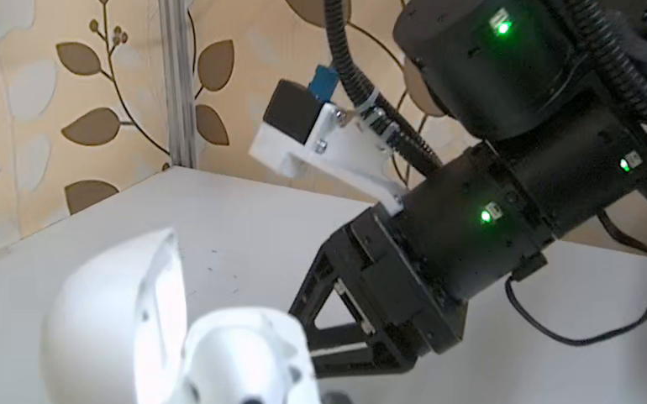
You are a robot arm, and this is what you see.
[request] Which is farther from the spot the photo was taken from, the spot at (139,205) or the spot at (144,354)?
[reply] The spot at (139,205) is more distant.
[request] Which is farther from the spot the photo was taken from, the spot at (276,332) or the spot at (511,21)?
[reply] The spot at (511,21) is more distant.
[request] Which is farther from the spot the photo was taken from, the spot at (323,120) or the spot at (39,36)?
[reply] The spot at (39,36) is more distant.
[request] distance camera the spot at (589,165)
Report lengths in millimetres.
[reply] Looks like 275 millimeters.
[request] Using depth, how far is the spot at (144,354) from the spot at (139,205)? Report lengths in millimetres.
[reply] Looks like 736 millimeters.
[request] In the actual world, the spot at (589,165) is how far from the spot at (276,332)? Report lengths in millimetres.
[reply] That's roughly 230 millimeters.
